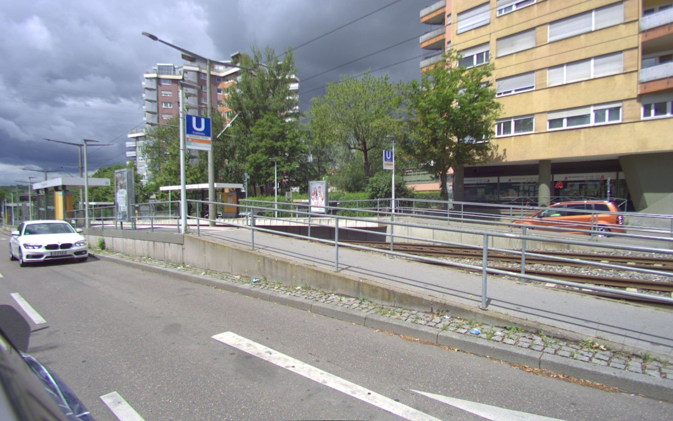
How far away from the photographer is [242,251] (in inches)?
291

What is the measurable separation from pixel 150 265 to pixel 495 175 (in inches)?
1034

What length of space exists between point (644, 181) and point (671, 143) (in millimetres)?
2553

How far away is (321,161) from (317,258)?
2334 inches

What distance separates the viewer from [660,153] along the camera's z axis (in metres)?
19.8

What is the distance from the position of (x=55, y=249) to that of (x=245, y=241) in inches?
293

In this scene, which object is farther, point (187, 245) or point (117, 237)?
point (117, 237)

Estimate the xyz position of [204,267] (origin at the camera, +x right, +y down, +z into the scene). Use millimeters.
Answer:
(-3085, 1386, 8541)

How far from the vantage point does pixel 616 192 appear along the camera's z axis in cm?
2348

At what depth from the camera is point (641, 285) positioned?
21.5ft

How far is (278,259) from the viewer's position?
658 centimetres

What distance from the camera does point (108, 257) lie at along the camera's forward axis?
11944 millimetres

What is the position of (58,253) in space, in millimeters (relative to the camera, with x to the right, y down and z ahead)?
(-8847, 1404, 11356)

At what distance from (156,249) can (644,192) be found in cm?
2554

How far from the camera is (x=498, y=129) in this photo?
25487 mm

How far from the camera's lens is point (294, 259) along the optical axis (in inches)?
260

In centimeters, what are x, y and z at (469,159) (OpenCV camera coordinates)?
(922, -324, 2337)

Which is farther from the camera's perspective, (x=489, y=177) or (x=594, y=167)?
(x=489, y=177)

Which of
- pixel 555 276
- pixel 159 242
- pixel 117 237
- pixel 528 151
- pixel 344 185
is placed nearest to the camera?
pixel 555 276

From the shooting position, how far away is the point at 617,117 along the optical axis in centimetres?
2046

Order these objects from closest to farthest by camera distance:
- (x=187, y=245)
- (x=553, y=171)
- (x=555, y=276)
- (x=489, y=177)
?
1. (x=555, y=276)
2. (x=187, y=245)
3. (x=553, y=171)
4. (x=489, y=177)

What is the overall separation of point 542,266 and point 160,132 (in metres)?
68.0
